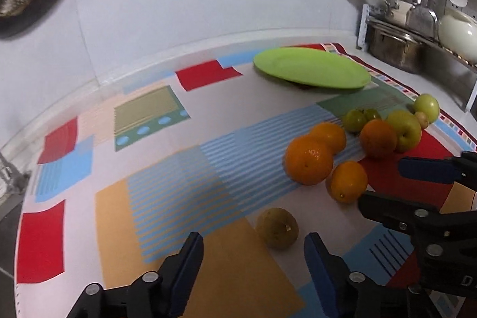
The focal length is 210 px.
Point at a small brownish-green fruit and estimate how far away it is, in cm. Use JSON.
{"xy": [276, 227], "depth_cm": 12.9}
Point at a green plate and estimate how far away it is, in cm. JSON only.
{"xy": [297, 64], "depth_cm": 36.2}
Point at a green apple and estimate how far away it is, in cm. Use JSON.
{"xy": [404, 123], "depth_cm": 17.8}
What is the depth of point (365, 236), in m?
0.144
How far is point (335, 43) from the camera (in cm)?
46.1
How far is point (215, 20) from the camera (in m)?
0.322
